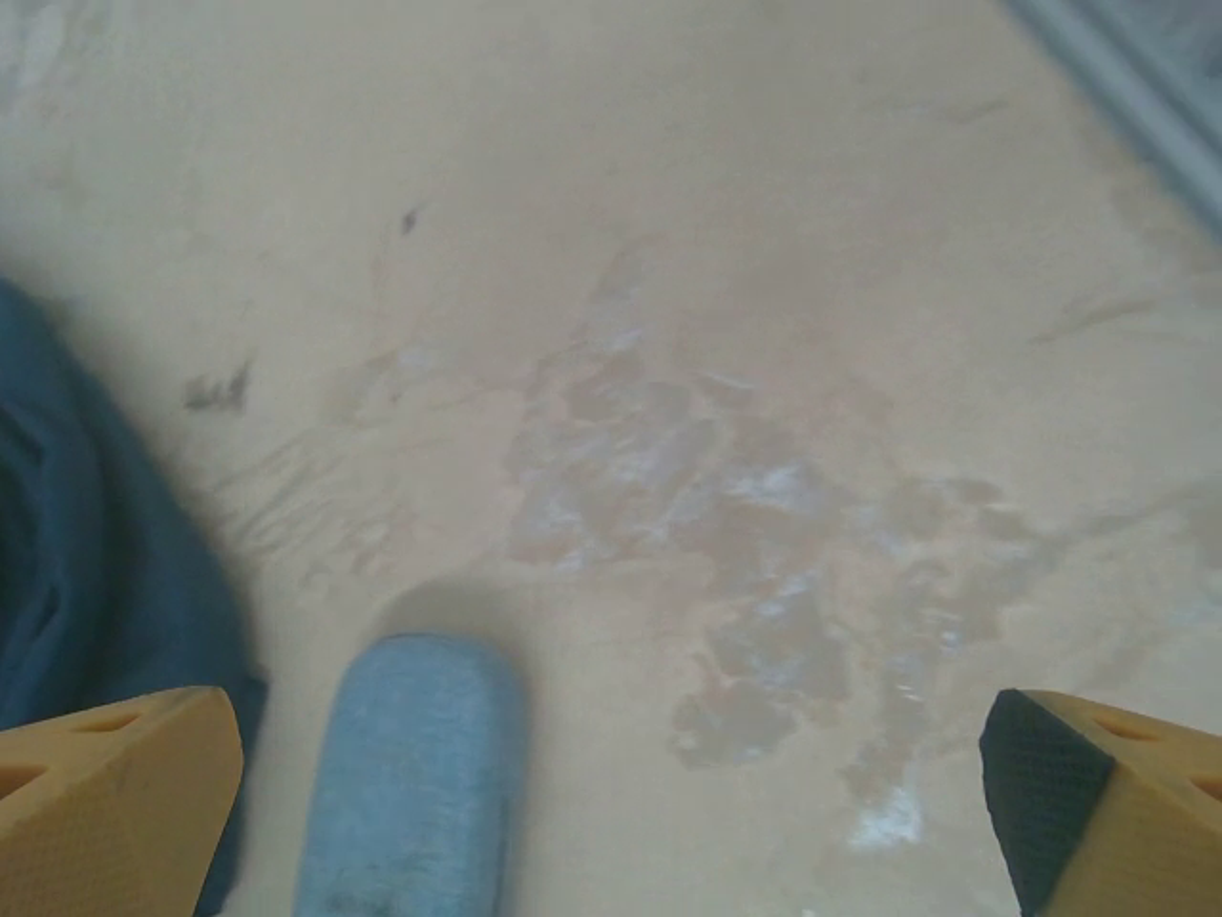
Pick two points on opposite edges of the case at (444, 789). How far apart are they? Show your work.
Real size ≈ 5.9 cm
Edges: (319, 766), (513, 802)
Size in pixels = √((513 - 319)² + (802 - 766)²) = 197 px
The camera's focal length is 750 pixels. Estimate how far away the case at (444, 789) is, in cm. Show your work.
Depth = focal length · real size / size in pixels = 750 · 5.9 / 197 = 22.5 cm
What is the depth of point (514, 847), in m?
0.233
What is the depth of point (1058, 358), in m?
0.231
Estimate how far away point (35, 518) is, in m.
0.241
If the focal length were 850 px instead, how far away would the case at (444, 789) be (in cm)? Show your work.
Depth = focal length · real size / size in pixels = 850 · 5.9 / 197 = 25.5 cm
